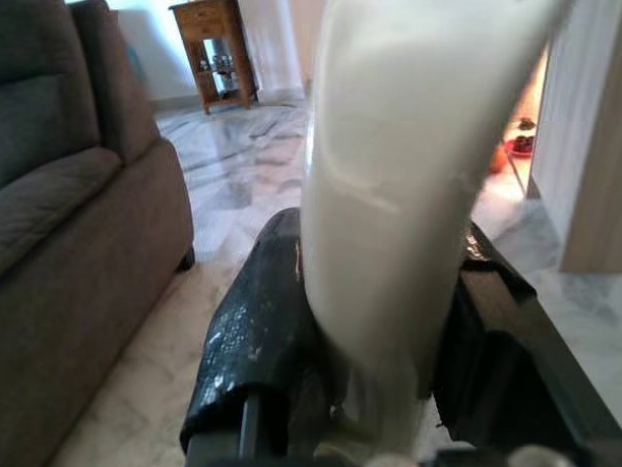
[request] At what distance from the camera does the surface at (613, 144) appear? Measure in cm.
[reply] 89.9 cm.
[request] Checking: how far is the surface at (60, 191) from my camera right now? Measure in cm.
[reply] 87.5 cm.
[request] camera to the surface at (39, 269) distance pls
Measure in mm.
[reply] 839 mm.
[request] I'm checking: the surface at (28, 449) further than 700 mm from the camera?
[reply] Yes.
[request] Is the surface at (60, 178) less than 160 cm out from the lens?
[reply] Yes.
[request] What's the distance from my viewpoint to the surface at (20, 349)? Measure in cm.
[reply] 82.3 cm.
